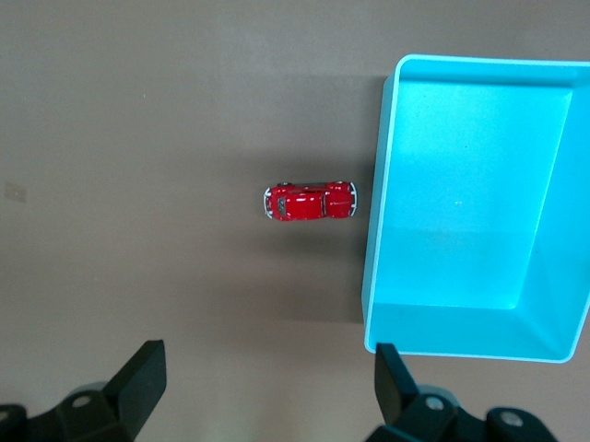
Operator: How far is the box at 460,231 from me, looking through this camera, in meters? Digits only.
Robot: 0.473
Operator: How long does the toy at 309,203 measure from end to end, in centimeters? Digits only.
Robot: 11.8
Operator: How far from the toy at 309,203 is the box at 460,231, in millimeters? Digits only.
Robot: 210
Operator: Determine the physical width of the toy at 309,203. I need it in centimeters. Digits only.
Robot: 4.4
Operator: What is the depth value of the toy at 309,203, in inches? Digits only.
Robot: 17.0
